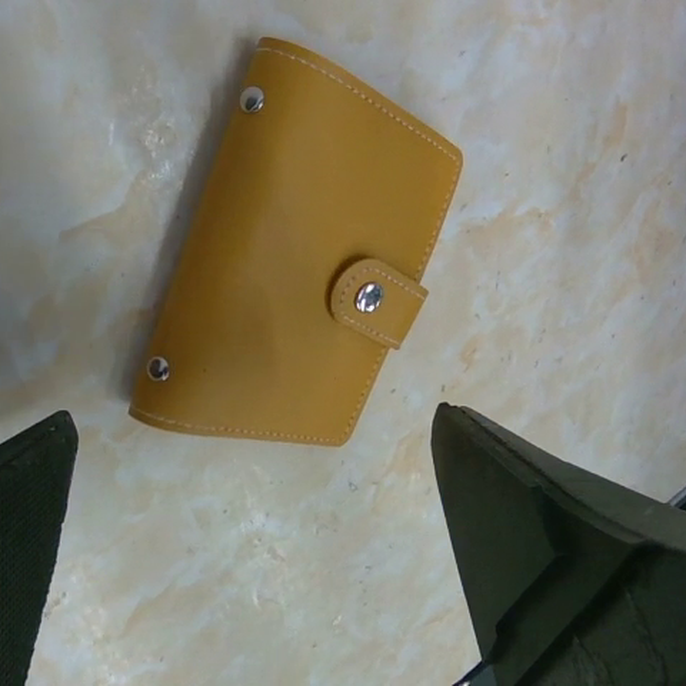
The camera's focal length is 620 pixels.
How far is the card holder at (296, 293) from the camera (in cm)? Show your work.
True size ≈ 10.4 cm
Opposite edges: (247, 438), (367, 86)
Size in the image = √((367 - 247)² + (438 - 86)²) = 372 px
Depth = focal length · true size / size in the image = 620 · 10.4 / 372 = 17.3 cm
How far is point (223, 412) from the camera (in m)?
0.17
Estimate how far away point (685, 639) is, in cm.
6.3
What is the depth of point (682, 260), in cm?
32.3
